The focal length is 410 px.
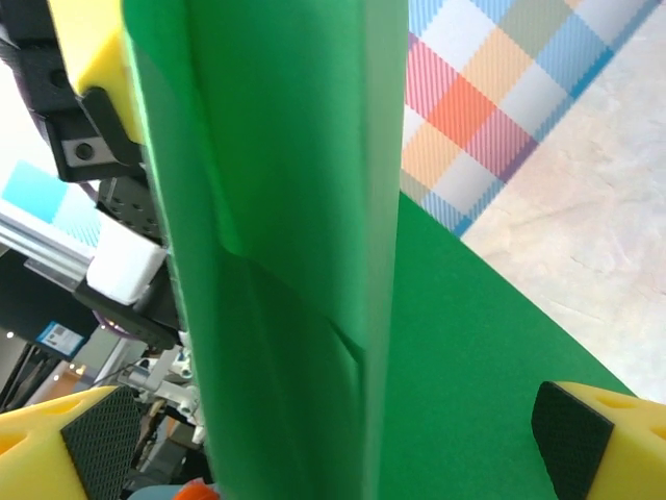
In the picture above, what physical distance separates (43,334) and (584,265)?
0.900 metres

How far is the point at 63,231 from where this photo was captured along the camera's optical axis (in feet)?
2.370

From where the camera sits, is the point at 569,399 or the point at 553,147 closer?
the point at 569,399

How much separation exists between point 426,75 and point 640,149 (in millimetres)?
322

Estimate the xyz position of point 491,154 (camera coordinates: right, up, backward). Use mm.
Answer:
(288, 171, -718)

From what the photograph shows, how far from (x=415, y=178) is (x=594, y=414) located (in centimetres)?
67.8

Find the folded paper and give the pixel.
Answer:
(301, 228)

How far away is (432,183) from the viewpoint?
2.394ft

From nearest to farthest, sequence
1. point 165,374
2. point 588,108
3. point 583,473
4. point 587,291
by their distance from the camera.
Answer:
point 583,473 < point 587,291 < point 588,108 < point 165,374

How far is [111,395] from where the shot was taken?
85mm

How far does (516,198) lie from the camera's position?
2.064 ft

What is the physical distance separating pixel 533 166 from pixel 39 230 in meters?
0.845

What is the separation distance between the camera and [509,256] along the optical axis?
57.1 centimetres

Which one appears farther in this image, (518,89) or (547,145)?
(518,89)

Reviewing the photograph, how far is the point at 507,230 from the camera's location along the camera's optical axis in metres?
0.608

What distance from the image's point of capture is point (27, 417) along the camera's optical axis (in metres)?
0.075

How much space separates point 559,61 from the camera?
66.6 centimetres

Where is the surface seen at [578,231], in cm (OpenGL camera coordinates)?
(30.1, 2.4, -48.8)
